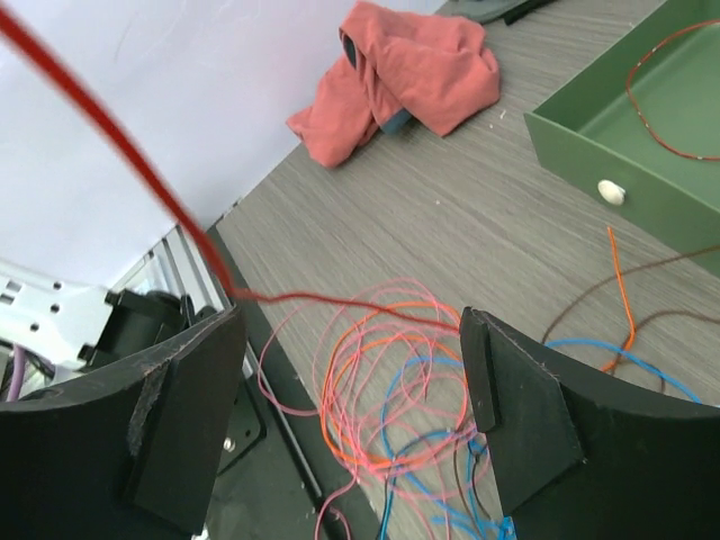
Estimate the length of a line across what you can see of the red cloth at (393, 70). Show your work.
Actual size ≈ 21.6 cm
Edge pixels: (316, 92), (484, 45)
Size in the image = sqrt((484 - 316)^2 + (92 - 45)^2) = 174 px
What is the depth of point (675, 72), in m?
0.377
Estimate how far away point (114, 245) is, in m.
0.653
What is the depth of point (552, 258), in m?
0.352
